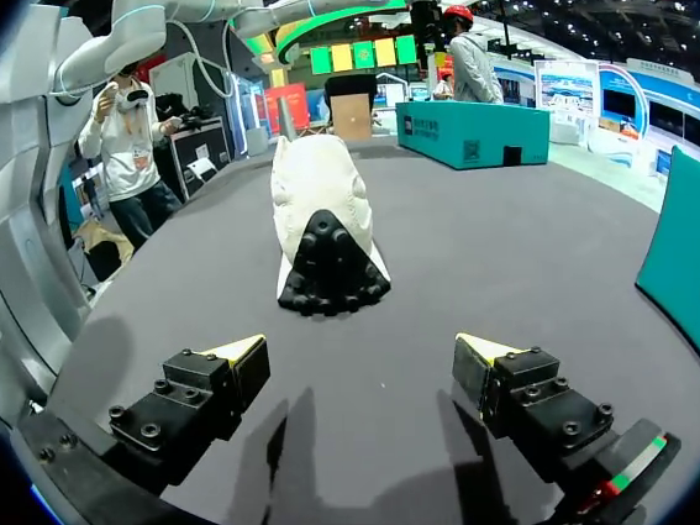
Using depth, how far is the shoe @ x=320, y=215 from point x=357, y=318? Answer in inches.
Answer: Approx. 3.1 in
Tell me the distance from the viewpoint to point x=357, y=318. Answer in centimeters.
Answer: Approx. 18.9 cm
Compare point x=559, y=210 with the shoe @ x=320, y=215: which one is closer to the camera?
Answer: The shoe @ x=320, y=215
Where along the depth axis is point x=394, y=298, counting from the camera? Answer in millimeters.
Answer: Approx. 201 mm
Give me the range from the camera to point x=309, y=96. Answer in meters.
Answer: Approx. 5.375 m
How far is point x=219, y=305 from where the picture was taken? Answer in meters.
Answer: Approx. 0.217 m
